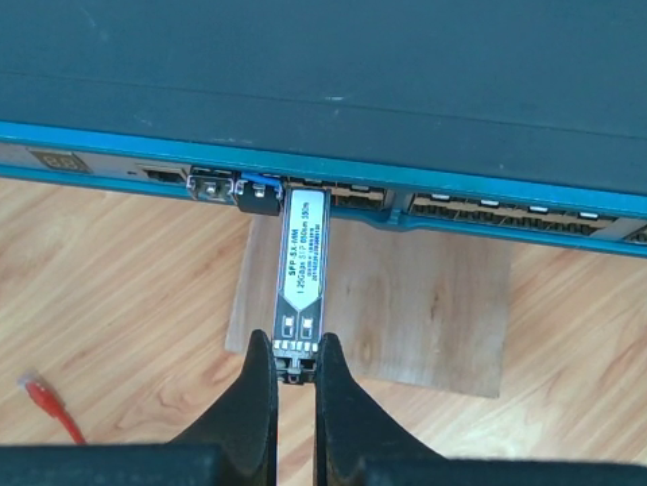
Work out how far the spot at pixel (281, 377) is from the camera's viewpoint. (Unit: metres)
0.106
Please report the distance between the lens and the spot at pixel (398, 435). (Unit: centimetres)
8.1
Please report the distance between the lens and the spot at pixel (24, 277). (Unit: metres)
0.449
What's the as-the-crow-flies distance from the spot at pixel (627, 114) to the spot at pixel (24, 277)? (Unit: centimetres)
46.4
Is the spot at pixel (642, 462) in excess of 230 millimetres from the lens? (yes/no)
Yes
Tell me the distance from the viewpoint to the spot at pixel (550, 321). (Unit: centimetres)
43.8
